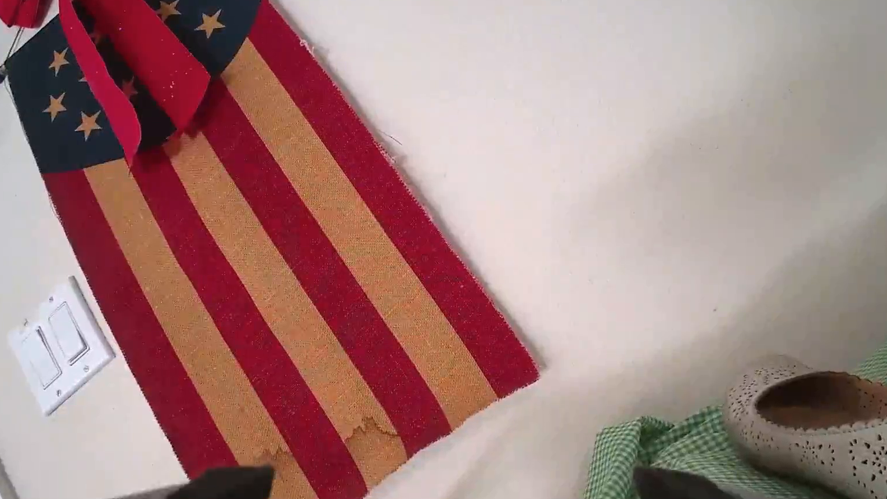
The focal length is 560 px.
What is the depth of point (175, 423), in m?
0.537
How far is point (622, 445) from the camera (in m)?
0.433
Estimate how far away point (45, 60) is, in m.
0.628
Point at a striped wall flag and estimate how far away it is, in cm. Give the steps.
Pixel: (290, 308)
Endpoints: (107, 320), (371, 135)
Apparent span = sqrt((371 - 107)^2 + (320 - 135)^2) = 322 px
True span: about 33.6 cm
Depth = focal length * true span / apparent span = 560 * 33.6 / 322 = 58.4 cm
